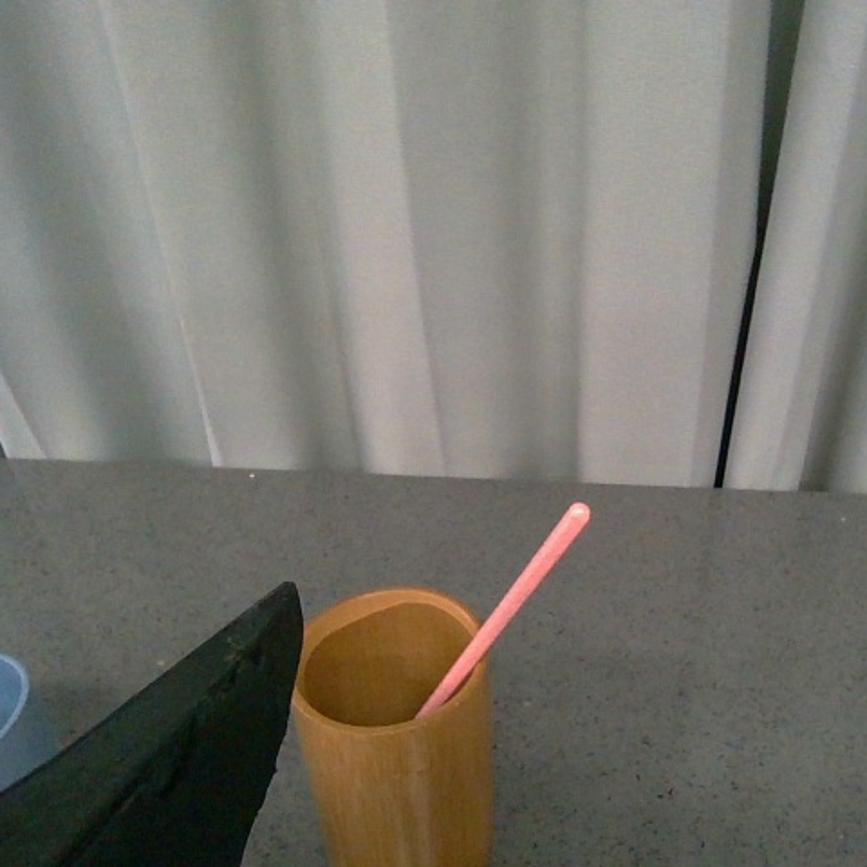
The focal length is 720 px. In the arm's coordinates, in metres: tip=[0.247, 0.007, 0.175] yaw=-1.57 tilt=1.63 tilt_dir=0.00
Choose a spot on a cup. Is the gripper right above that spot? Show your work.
Cup: pixel (401, 784)
Going straight down, the gripper lands: below the image
Offset right in the image: about -0.058 m
Offset up in the image: about 0.103 m
Image right, in the arm's axes = (cos(yaw), sin(yaw)) = (cos(-1.57), sin(-1.57)) = (0.001, -1.000)
Image up, in the arm's axes = (-sin(yaw), cos(yaw)) = (1.000, 0.001)
Move = offset right * image right + offset up * image up = -0.058 * (0.001, -1.000) + 0.103 * (1.000, 0.001) = (0.103, 0.058) m
Target = tip + move = (0.247, 0.007) + (0.103, 0.058) = (0.350, 0.065) m
Distance to move = sqrt(0.103^2 + 0.058^2) = 0.118 m
Lined up (within 0.02 m)? 0.118 >= 0.02, so no
